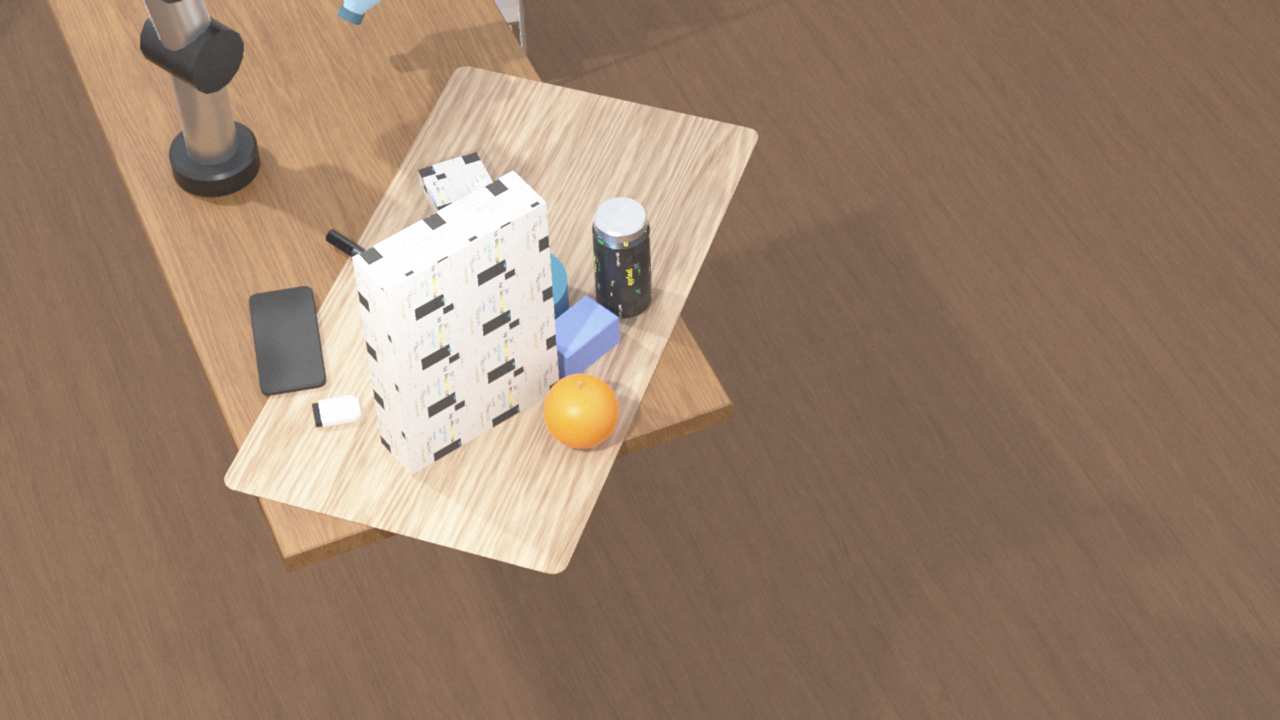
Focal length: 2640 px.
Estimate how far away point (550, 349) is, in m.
2.79
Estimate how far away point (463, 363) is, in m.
2.71
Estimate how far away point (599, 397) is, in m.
2.75
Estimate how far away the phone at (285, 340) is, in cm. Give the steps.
Physical span ≈ 7.2 cm
Edges: (254, 345), (319, 335)
Span in the image = √((319 - 254)² + (345 - 335)²) = 66 px
Depth = focal length · physical span / span in the image = 2640 · 7.2 / 66 = 288.0 cm
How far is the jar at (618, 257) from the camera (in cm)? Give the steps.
Physical span ≈ 6.0 cm
Edges: (594, 258), (650, 256)
Span in the image = √((650 - 594)² + (258 - 256)²) = 56 px
Depth = focal length · physical span / span in the image = 2640 · 6.0 / 56 = 282.9 cm
